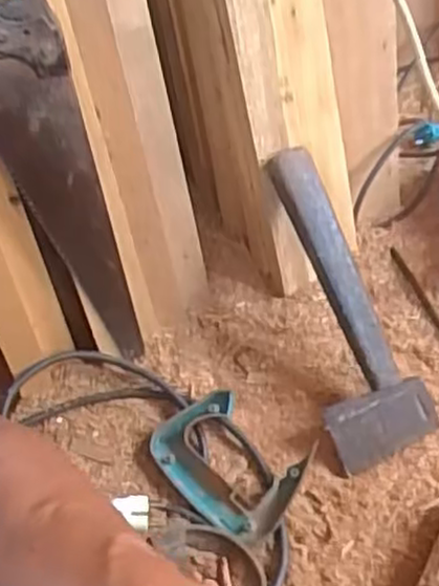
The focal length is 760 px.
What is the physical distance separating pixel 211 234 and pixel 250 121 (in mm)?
204

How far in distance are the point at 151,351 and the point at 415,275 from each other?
34.1 cm

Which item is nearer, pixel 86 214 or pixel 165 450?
pixel 86 214

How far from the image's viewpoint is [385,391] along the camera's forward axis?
814 mm

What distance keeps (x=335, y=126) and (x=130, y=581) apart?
622 millimetres

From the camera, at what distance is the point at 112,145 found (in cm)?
72.4

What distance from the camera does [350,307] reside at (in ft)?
2.677

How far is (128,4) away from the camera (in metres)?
0.681

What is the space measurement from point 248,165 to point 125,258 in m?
0.173

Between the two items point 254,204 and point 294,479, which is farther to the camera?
point 254,204

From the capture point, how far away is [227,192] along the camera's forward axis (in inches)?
36.82

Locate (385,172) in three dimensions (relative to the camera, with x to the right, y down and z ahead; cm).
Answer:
(20.5, -15.0, 96.7)

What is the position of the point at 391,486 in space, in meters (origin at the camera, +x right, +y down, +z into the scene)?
(0.176, 0.199, 0.801)

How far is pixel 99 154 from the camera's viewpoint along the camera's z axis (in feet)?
2.360

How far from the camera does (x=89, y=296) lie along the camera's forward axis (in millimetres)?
807

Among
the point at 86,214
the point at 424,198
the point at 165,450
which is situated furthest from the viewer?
the point at 424,198

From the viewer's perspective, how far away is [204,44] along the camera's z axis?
834mm

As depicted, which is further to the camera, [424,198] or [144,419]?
[424,198]

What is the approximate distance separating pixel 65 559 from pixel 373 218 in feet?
2.395

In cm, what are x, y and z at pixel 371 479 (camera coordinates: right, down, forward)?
(15.6, 19.2, 80.3)

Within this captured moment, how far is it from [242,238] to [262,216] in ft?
0.295

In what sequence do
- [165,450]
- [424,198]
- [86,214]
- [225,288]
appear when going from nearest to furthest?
[86,214] < [165,450] < [225,288] < [424,198]

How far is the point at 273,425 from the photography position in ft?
2.824
